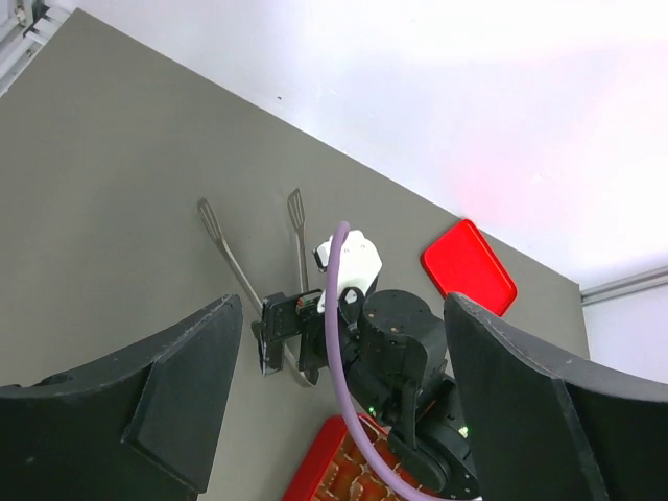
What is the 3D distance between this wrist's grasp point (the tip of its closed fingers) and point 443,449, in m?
0.218

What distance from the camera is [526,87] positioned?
1.821ft

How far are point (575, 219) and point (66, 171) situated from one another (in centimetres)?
83.2

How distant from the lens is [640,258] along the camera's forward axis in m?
0.850

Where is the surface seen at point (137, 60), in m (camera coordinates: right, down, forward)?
(-0.284, -0.269, 0.568)

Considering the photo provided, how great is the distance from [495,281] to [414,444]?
55.3 centimetres

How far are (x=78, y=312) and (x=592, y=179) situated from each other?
30.27 inches

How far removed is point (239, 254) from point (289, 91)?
0.265m

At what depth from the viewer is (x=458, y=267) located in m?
0.758

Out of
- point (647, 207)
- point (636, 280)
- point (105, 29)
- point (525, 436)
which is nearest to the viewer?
point (525, 436)

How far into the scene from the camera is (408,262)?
0.697 m

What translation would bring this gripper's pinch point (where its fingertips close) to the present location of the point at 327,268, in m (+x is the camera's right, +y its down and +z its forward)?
(-0.012, -0.003, 0.223)

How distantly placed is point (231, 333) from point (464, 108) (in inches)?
22.33

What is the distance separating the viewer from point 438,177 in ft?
2.409

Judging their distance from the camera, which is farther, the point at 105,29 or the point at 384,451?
the point at 105,29

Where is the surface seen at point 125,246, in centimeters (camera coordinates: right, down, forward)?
(-24.7, -0.5, 46.8)

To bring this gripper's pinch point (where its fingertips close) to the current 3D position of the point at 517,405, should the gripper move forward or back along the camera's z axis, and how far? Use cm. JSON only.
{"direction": "back", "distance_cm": 6.4}

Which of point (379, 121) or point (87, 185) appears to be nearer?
point (87, 185)

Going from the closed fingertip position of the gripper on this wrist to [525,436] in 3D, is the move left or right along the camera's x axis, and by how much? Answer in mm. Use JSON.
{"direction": "right", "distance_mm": 36}

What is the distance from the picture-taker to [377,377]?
347 mm

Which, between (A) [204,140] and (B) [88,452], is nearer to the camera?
(B) [88,452]

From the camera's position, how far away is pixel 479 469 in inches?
4.34

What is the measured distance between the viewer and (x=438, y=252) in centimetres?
74.6

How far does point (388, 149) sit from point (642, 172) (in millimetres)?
413

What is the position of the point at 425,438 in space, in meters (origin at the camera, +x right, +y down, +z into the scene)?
(0.067, 0.147, 0.317)

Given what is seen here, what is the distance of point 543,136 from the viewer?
0.622m

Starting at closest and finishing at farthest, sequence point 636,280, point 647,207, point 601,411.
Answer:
1. point 601,411
2. point 647,207
3. point 636,280
